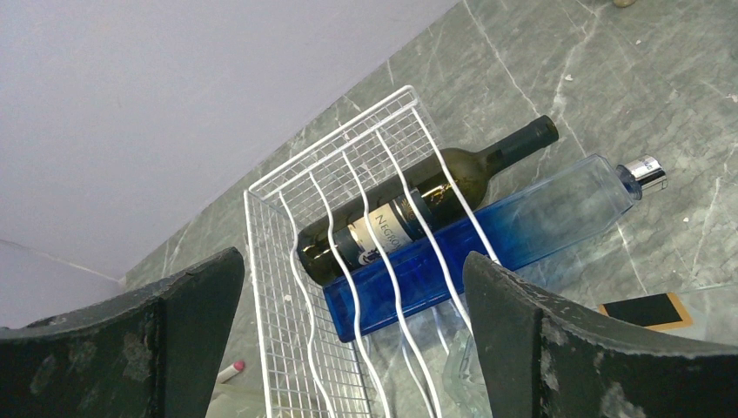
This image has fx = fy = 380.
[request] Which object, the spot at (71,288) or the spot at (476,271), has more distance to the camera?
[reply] The spot at (71,288)
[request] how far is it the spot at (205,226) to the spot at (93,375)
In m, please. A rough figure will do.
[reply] 0.63 m
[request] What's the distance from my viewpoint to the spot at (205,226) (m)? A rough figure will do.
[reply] 0.66 m
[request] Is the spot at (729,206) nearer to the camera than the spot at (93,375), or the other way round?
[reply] The spot at (93,375)
